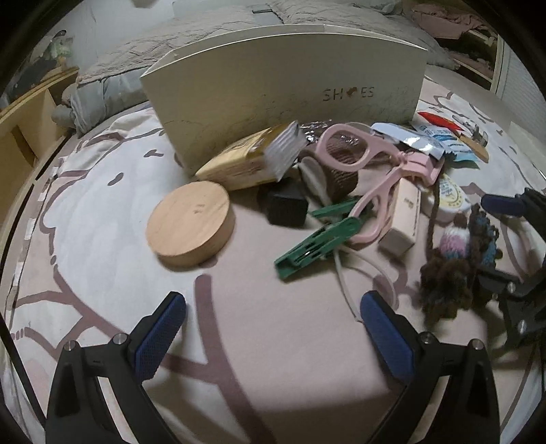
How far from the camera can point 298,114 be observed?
17.3 cm

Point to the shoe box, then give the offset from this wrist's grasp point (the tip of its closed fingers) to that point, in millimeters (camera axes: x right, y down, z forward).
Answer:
(283, 99), offset (11, -153, 26)

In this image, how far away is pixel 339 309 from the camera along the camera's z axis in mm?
102

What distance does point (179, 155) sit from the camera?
17.3 cm

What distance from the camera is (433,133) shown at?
17.8 cm

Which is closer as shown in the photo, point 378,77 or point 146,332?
point 146,332

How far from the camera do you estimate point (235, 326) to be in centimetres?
10.4

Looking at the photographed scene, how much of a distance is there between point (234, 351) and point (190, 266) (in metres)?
0.06

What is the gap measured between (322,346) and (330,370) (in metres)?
0.01

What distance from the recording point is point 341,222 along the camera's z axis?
107mm

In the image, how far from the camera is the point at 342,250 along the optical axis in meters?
0.12

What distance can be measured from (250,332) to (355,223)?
8.0 cm

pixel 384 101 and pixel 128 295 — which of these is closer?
pixel 128 295

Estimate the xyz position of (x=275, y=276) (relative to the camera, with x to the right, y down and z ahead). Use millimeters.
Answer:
(3, 24, 119)

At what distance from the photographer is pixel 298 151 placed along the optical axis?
0.14 metres

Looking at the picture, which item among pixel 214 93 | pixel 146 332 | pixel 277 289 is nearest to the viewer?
pixel 146 332

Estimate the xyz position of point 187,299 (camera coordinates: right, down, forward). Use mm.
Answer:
(-51, 40, 116)

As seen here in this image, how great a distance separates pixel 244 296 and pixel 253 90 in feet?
0.51
